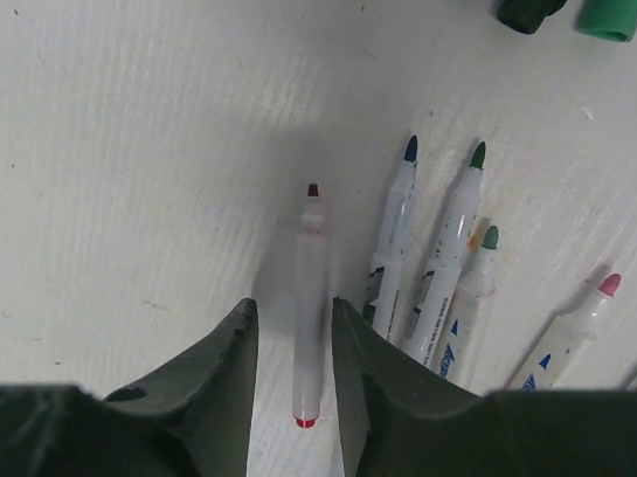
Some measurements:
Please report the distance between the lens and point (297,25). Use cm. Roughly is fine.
13

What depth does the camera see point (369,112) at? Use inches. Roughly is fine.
5

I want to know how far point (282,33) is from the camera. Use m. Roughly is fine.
0.13

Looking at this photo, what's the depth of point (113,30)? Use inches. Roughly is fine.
5

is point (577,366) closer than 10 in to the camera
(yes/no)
Yes

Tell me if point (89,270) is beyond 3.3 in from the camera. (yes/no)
Yes

